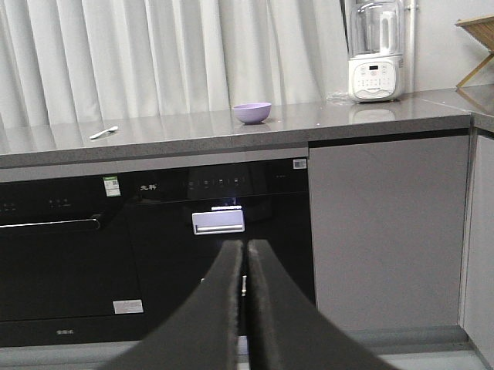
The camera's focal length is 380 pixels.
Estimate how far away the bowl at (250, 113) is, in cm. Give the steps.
Physical size ≈ 11.6 cm
Opposite edges: (234, 115), (270, 111)
Size in pixels = sqrt((270 - 234)^2 + (115 - 111)^2) = 36 px
Depth = focal length * physical size / size in pixels = 380 * 11.6 / 36 = 122.4 cm
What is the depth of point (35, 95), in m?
1.785
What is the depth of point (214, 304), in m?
0.081
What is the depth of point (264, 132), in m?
1.113
